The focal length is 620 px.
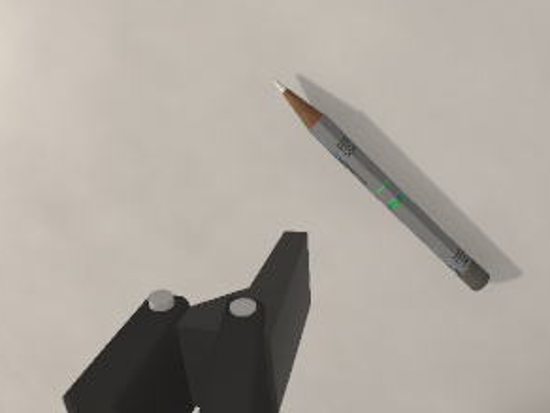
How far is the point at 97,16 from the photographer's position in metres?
0.251

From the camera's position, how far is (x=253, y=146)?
25.7 cm

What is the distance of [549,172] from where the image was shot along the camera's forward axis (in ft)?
0.752

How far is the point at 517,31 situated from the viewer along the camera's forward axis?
0.687 ft

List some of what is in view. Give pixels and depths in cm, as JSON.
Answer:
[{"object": "pencil", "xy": [387, 191], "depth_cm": 24.0}]

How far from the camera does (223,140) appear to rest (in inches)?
10.21

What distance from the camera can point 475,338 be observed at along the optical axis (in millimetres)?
271

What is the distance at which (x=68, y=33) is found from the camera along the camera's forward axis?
258mm
